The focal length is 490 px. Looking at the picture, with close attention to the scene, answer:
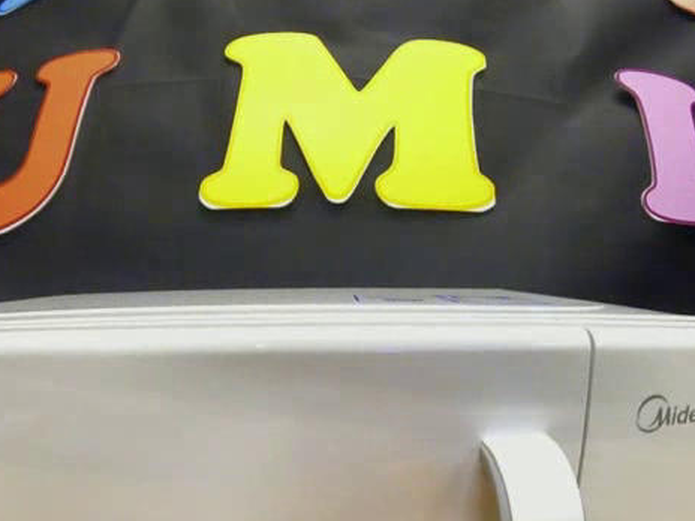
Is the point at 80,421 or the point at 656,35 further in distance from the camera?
the point at 656,35

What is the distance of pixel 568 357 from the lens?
0.111 metres

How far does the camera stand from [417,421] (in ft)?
0.357

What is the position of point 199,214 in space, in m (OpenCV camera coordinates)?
(-0.166, -0.064, 0.523)

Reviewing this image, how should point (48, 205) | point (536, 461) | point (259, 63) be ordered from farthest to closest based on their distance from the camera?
point (259, 63) → point (48, 205) → point (536, 461)

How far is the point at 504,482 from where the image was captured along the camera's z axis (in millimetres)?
95

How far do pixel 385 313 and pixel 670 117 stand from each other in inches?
27.41

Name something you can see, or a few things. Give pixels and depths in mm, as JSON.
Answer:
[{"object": "microwave oven", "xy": [196, 490], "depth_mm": 105}]

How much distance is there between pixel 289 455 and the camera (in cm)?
10.7

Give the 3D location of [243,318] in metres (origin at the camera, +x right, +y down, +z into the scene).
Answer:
(-0.027, 0.016, 0.120)

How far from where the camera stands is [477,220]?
54.3 cm

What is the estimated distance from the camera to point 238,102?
552 millimetres

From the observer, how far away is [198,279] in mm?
510

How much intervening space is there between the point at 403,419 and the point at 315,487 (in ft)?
0.099

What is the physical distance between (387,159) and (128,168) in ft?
1.005

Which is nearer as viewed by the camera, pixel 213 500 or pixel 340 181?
pixel 213 500

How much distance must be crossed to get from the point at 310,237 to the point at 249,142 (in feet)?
0.497

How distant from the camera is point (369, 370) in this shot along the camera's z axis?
11.0cm
